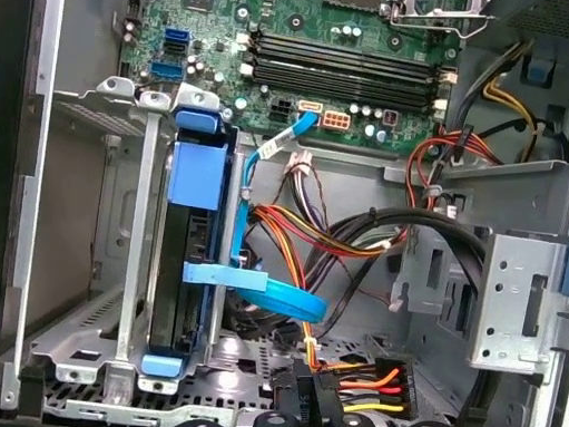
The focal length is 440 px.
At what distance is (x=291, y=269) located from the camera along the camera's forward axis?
0.287 metres

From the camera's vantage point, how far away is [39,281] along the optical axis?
232 mm

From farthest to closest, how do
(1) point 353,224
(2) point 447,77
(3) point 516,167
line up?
(2) point 447,77
(1) point 353,224
(3) point 516,167

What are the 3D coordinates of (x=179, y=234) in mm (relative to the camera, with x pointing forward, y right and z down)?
(194, -46, 9)

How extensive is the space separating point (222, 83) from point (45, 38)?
0.540 feet

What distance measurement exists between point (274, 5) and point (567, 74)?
0.803ft

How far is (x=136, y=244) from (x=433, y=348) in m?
0.226

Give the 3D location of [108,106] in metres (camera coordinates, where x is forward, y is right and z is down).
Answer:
(0.211, -0.085, -0.051)

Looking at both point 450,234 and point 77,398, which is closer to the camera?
point 77,398

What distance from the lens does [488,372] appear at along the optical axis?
0.715ft

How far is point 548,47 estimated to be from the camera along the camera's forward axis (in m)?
0.340

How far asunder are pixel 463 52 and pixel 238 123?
189mm

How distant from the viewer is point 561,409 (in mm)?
206

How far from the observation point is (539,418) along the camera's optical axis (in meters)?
0.207

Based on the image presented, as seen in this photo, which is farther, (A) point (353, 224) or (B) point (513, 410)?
(A) point (353, 224)

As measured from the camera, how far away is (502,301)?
200 millimetres

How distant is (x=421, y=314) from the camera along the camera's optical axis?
33.8 centimetres

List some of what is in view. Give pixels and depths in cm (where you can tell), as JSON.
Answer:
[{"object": "flat blue cable", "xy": [261, 287]}, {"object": "grey metal drive cage", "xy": [71, 335], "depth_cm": 21.4}, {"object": "disk", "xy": [186, 241], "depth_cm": 19.5}]
